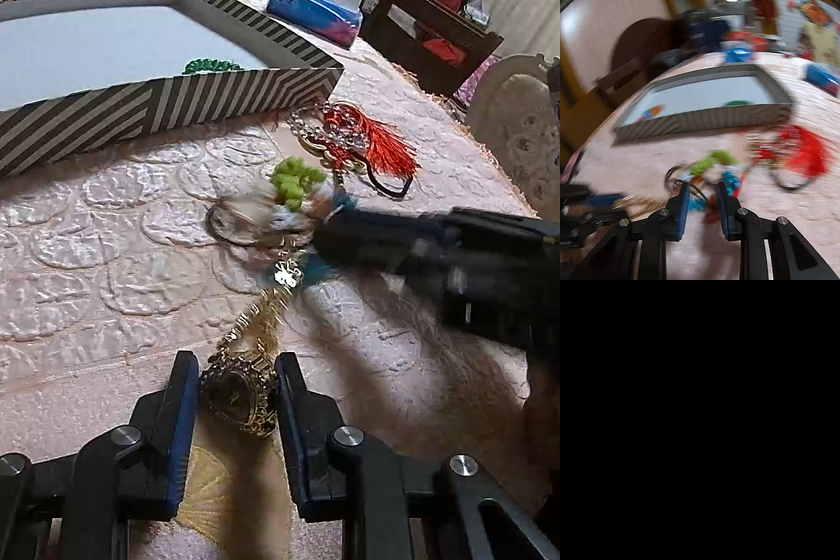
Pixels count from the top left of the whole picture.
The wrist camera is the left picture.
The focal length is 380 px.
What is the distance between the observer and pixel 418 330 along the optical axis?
0.188m

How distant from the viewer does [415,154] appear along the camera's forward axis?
312 millimetres

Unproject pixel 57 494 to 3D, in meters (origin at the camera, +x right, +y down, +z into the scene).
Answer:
(-0.044, 0.044, 0.059)

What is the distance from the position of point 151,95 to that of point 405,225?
0.132 m

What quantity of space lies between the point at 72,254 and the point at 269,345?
8.2cm

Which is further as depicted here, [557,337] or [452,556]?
[557,337]

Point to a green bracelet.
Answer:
(211, 66)

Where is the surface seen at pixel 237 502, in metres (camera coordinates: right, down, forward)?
(-0.012, 0.071, 0.107)

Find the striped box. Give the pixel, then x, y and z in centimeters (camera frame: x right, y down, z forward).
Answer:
(89,118), at (-8.4, -7.3, 14.7)

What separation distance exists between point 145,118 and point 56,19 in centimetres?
20.0

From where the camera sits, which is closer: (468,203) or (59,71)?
(59,71)

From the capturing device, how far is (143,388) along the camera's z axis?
0.383 ft

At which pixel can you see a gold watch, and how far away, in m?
[240,394], 0.114 m

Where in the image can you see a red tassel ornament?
(370, 144)

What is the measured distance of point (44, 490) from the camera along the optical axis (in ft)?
0.195

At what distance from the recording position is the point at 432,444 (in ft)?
0.492

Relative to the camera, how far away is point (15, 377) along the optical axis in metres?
0.098

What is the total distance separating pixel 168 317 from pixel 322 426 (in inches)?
2.91

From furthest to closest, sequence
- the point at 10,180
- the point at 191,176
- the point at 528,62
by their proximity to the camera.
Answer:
the point at 528,62 → the point at 191,176 → the point at 10,180

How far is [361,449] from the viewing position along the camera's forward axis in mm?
76

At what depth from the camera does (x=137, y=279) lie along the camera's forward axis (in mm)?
139

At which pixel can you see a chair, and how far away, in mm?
(518, 129), 735 mm
